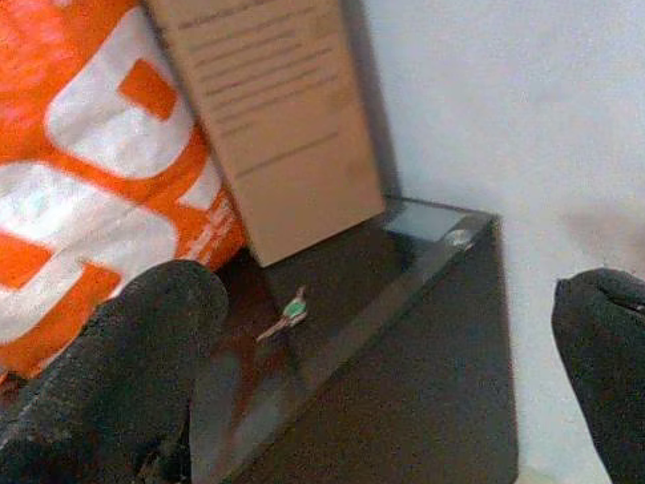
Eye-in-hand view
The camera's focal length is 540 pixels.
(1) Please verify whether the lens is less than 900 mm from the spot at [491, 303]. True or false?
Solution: true
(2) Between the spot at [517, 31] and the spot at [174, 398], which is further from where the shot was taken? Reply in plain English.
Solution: The spot at [517, 31], by depth.
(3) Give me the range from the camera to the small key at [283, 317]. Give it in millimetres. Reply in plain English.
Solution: Its depth is about 537 mm.
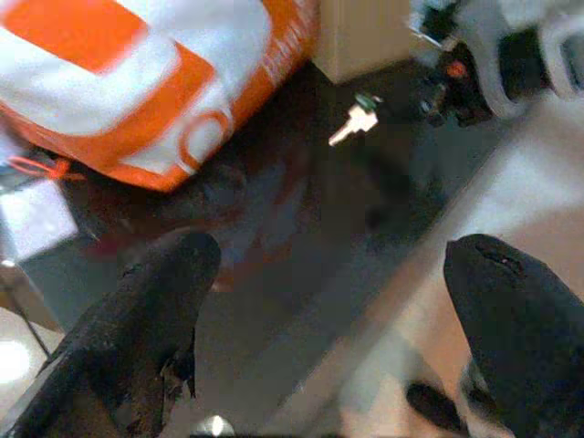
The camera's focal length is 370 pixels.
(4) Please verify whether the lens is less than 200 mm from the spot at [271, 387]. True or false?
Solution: false
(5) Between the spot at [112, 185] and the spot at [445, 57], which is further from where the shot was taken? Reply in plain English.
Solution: The spot at [112, 185], by depth.
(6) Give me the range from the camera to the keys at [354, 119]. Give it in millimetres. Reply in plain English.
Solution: Its depth is about 378 mm.
